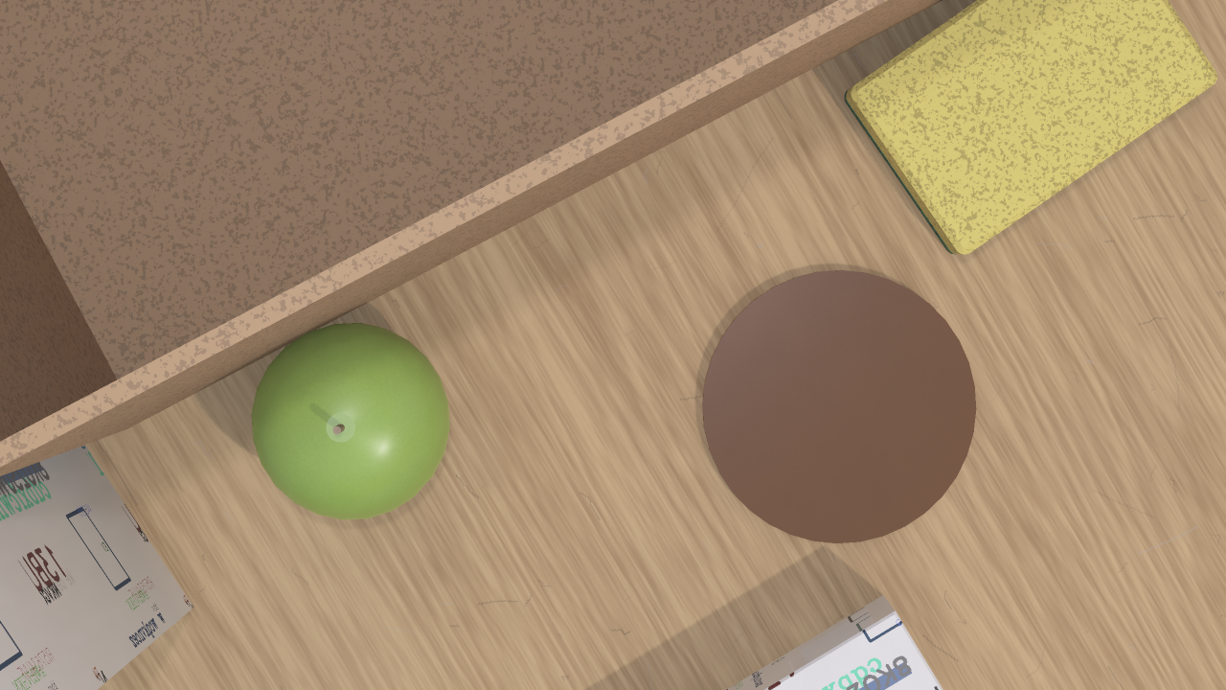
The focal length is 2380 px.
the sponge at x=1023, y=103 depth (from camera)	76.7 centimeters
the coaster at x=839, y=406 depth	79.3 centimeters
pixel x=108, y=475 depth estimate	79.9 centimeters
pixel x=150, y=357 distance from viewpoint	79.4 centimeters
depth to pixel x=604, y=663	80.1 centimeters
